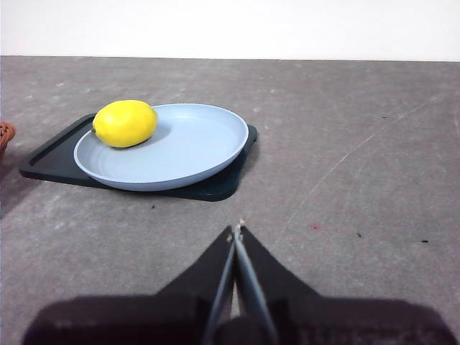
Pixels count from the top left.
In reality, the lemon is 3 inches wide.
